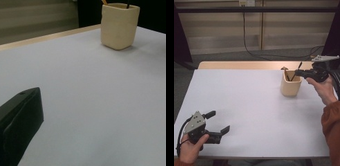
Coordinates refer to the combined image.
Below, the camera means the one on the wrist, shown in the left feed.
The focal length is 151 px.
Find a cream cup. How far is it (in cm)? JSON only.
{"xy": [119, 26], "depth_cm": 38.6}
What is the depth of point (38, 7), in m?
1.42
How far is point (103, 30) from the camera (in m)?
0.42
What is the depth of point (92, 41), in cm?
47.4
